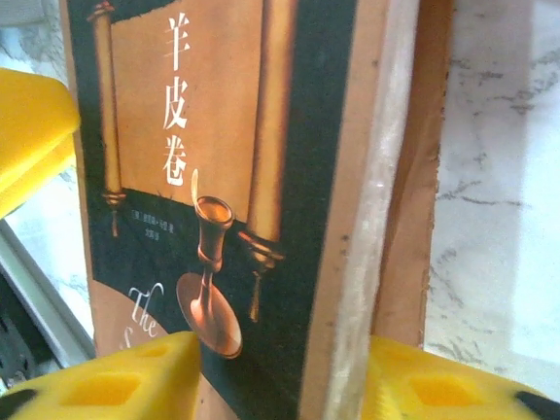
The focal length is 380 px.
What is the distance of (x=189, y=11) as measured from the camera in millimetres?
101

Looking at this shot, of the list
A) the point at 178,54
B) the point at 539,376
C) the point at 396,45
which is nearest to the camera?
the point at 396,45

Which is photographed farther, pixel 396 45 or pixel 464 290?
pixel 464 290

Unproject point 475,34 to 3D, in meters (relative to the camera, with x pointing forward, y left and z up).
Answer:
(0.082, -0.042, 0.038)

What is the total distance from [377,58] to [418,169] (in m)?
0.036

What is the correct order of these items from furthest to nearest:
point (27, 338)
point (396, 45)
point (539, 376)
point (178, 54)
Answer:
point (27, 338), point (178, 54), point (539, 376), point (396, 45)

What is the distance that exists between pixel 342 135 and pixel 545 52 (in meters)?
0.045

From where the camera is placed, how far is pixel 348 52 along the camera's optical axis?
0.069 meters

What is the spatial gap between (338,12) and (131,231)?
4.15 inches

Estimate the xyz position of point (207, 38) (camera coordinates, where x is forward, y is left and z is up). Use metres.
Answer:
(0.098, 0.019, 0.045)

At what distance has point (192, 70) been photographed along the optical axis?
0.104 meters

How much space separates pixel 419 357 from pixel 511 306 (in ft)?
0.091

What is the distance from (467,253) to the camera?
0.298 feet

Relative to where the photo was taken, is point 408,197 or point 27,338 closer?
point 408,197

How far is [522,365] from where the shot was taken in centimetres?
8.8

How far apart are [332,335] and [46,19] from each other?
0.197 metres

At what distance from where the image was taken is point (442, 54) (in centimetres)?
8.6

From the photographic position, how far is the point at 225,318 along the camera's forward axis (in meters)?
0.100

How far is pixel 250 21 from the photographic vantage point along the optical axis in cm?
8.7

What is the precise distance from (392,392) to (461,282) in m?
0.040

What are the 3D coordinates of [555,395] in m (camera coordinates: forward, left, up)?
(0.086, -0.061, -0.041)

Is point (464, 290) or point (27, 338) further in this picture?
point (27, 338)

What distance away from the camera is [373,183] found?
0.069 m
